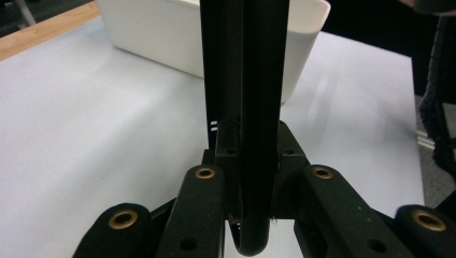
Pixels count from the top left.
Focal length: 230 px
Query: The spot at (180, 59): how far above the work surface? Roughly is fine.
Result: 1 inch.
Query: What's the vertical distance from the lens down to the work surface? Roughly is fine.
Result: 7 inches.
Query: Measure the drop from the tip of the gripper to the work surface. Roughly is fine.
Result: 4 inches.
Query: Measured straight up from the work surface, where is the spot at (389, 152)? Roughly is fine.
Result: 0 inches.
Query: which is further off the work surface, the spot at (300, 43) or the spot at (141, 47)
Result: The spot at (300, 43).
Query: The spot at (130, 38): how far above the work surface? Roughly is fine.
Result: 1 inch.
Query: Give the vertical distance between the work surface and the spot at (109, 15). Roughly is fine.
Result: 2 inches.
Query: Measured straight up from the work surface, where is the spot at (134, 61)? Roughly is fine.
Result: 0 inches.
